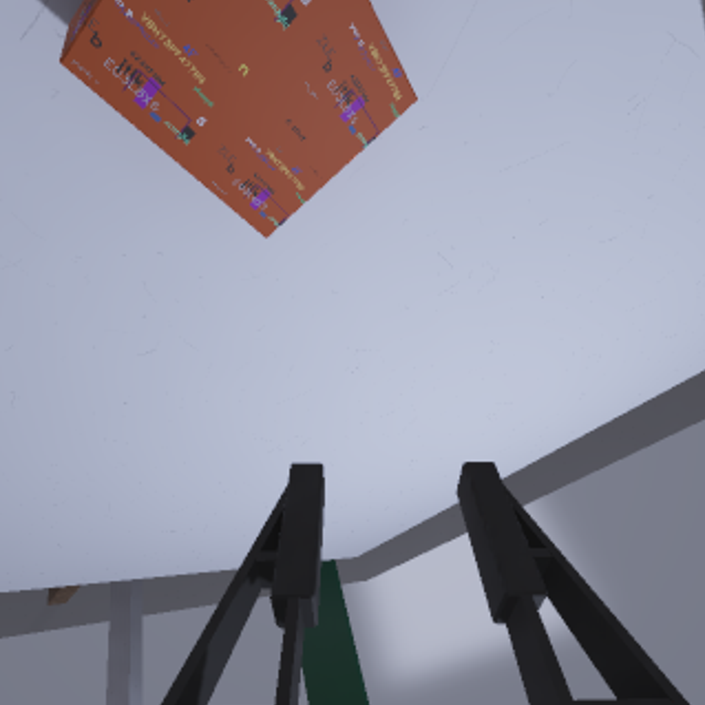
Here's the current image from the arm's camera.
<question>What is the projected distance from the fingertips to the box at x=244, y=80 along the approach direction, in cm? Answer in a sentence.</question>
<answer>Projected onto the approach axis, the distance from the fingertips to the box at x=244, y=80 comes to 16.6 cm.</answer>
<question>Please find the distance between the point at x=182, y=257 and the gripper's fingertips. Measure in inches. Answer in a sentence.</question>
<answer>The straight-line distance between the gripper tips and the point at x=182, y=257 is 10.6 in.</answer>
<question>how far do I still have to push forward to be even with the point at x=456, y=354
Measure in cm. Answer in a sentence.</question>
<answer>In the gripper's forward direction, the gap from the tips to the point at x=456, y=354 measures 36.5 cm.</answer>
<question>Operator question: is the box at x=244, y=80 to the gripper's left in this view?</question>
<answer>yep</answer>
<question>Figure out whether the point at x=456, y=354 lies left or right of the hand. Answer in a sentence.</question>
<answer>To grasp the point at x=456, y=354, the jaws have to slide right.</answer>
